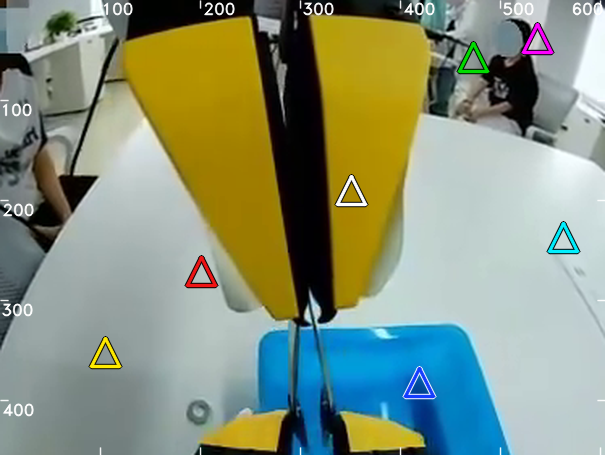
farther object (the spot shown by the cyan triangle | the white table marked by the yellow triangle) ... spot shown by the cyan triangle
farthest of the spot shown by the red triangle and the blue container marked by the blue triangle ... spot shown by the red triangle
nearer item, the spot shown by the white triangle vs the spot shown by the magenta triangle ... spot shown by the white triangle
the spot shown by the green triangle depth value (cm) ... 187.3
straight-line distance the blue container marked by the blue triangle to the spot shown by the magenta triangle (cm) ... 420.8
